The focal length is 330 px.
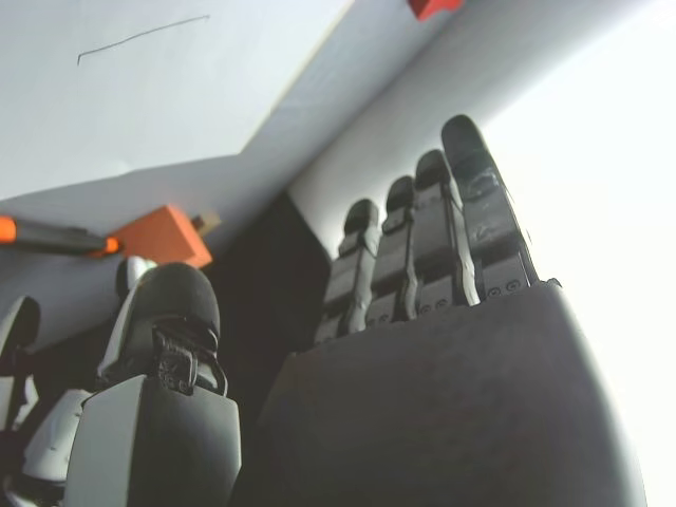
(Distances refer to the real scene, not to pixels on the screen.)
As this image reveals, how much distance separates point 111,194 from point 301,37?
0.162 m

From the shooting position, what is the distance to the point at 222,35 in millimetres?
156

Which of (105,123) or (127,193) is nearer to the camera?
(105,123)

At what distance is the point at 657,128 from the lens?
0.279 m

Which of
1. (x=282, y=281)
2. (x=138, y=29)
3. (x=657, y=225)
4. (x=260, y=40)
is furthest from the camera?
(x=282, y=281)

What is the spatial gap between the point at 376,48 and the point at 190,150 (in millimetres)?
162

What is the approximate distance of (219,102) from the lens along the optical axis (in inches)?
7.92

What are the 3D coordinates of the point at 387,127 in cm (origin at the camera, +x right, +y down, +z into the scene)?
(3.1, -14.7, 37.6)

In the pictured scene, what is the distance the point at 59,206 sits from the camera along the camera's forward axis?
0.639 ft

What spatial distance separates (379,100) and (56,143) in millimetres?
293

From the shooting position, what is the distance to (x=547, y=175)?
0.340m

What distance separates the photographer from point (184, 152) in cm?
22.7

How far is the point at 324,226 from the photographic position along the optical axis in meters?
0.511

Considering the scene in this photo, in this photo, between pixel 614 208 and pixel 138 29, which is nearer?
pixel 138 29

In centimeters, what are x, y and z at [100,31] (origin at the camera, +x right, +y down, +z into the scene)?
(-9.8, -8.6, 11.9)

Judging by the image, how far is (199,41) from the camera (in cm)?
15.2

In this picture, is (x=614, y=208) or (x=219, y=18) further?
(x=614, y=208)

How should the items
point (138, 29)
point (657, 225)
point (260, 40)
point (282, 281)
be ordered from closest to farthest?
point (138, 29) < point (260, 40) < point (657, 225) < point (282, 281)

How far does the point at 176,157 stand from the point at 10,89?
11.1 cm

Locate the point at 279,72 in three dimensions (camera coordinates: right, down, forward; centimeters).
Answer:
(-5.2, -11.9, 21.1)

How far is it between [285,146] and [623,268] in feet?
1.262

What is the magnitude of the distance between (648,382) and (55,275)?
65.1 centimetres

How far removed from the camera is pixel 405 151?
0.384m
